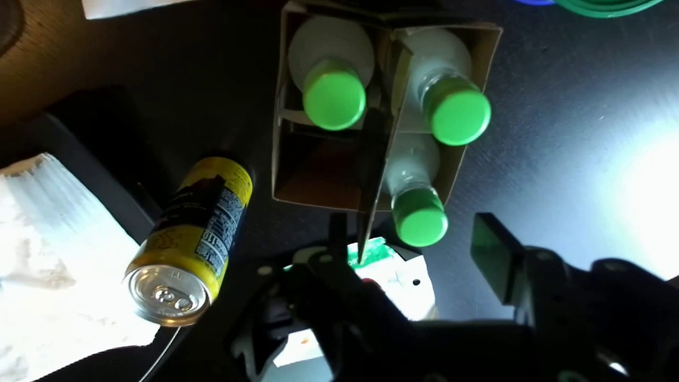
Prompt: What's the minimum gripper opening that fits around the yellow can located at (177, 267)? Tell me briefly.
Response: Approximately 5.4 cm.

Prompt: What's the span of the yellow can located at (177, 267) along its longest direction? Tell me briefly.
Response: 14.6 cm.

